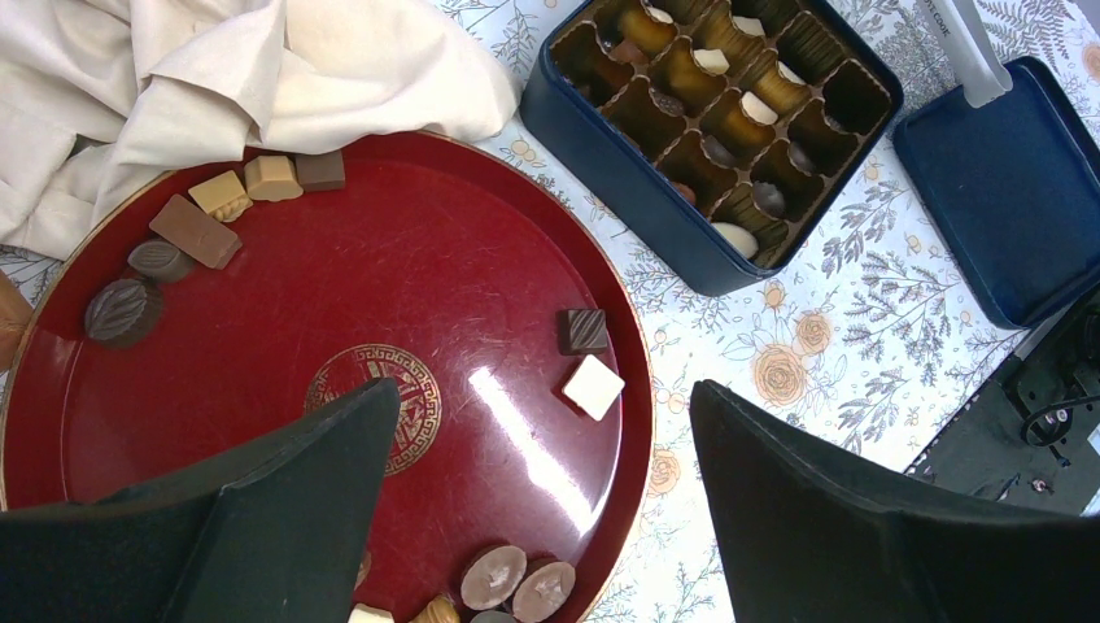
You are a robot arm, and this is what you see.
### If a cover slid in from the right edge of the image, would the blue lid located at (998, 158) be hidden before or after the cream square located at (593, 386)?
before

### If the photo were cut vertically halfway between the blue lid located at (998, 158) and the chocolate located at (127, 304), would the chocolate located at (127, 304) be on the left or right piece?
left

